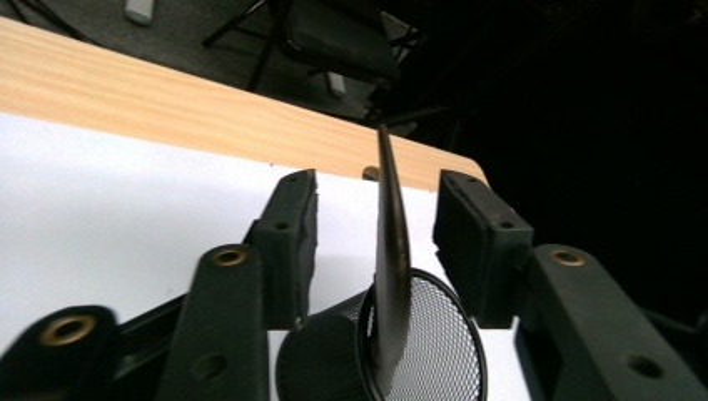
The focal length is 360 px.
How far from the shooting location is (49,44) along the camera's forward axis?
0.27m

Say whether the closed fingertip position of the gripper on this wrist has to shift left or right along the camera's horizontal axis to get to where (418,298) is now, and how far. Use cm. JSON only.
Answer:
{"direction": "right", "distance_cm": 3.0}

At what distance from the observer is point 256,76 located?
3.089 ft

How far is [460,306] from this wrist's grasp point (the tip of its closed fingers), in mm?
134

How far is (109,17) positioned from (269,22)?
574mm

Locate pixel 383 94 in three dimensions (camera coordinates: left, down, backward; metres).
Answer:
(-0.115, -0.420, -1.430)

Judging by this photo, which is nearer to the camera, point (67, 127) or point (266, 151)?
point (67, 127)

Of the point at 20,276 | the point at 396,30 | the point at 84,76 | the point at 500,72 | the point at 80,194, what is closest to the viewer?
the point at 20,276

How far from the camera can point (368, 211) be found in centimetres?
36.1

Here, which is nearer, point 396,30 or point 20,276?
point 20,276

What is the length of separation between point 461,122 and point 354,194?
4.038ft

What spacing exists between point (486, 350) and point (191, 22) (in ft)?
4.53

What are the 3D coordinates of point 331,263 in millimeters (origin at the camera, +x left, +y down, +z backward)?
(19, 52, -304)

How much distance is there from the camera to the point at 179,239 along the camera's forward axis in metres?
0.24

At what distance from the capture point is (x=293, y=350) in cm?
22.8

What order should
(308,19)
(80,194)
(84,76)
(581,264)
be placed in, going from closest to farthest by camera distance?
1. (581,264)
2. (80,194)
3. (84,76)
4. (308,19)

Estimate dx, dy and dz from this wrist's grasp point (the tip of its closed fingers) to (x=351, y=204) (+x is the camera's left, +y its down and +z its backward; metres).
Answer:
(0.012, 0.002, -0.241)

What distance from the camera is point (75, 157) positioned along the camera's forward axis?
22.6 centimetres

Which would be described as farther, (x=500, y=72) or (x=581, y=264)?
(x=500, y=72)

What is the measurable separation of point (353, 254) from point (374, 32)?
94.3 centimetres

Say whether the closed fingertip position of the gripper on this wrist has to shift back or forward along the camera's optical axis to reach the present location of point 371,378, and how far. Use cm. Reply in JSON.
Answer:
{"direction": "forward", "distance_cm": 5.1}

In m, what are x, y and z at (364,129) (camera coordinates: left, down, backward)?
(-0.014, -0.091, -0.464)

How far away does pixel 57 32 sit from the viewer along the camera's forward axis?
96.3 cm

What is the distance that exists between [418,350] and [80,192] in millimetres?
232

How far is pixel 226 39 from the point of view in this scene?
1.33m

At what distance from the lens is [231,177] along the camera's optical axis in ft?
0.94

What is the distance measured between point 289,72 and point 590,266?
1487mm
